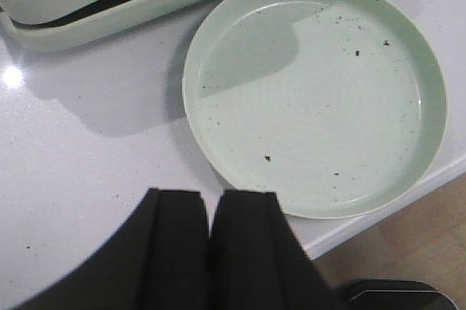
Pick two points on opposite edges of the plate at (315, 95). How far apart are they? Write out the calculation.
Actual size: about 18.7 cm
Edges: (195, 34), (434, 156)
Size in pixels = sqrt((434 - 195)^2 + (156 - 34)^2) = 268 px
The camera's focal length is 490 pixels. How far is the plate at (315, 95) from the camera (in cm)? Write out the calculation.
Distance = focal length * actual size / size in pixels = 490 * 18.7 / 268 = 34.2 cm
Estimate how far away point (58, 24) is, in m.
0.309
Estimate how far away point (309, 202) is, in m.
0.337
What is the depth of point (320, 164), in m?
0.349
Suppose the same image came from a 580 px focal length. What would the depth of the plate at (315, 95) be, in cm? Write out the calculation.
Distance = focal length * actual size / size in pixels = 580 * 18.7 / 268 = 40.5 cm
